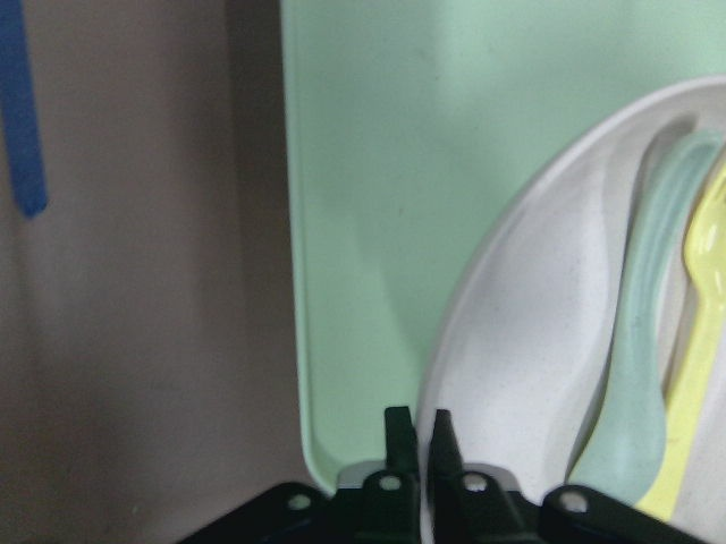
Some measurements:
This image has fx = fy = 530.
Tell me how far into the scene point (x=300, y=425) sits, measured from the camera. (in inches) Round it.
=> 9 inches.
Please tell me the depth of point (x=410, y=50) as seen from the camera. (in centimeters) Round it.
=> 23 centimeters.
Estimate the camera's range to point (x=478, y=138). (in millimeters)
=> 246 millimeters.
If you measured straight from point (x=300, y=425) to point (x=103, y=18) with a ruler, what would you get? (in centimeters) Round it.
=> 18 centimeters.
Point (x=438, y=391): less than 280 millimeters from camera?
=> Yes.
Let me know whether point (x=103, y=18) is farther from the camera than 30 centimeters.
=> No.
